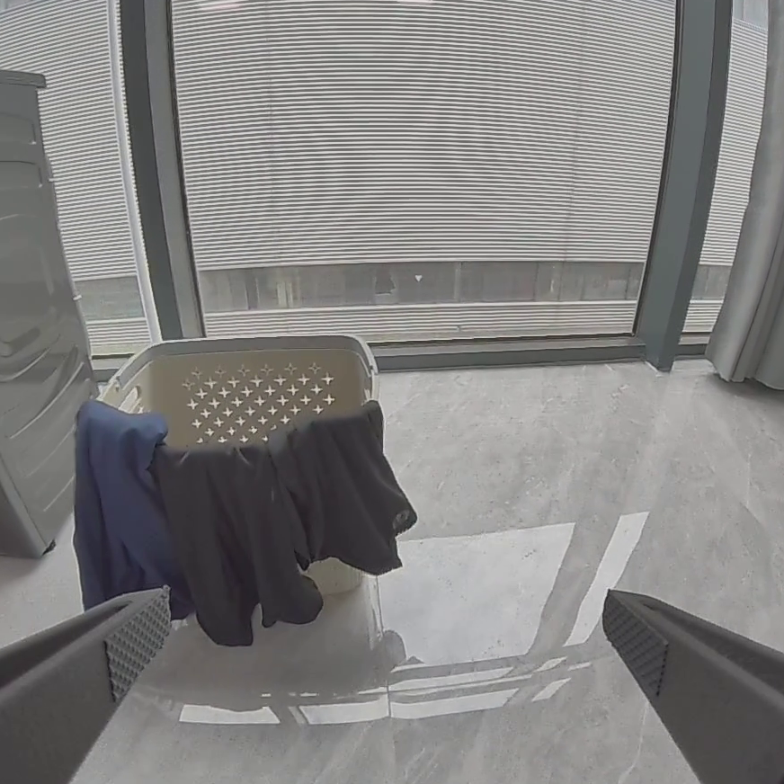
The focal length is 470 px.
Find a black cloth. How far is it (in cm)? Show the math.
Position in the image: (334, 469)
Edge pixels: (298, 511), (397, 480)
Span in pixels = √((397 - 298)² + (511 - 480)²) = 104 px
Real span ≈ 12.7 cm
Distance from the camera = focal length · real span / span in pixels = 470 · 12.7 / 104 = 57.4 cm
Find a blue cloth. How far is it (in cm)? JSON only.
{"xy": [124, 546], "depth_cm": 54.6}
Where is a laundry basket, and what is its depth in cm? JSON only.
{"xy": [214, 387], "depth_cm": 77.8}
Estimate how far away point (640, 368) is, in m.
1.395
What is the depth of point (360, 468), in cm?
54.7
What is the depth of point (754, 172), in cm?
106.1
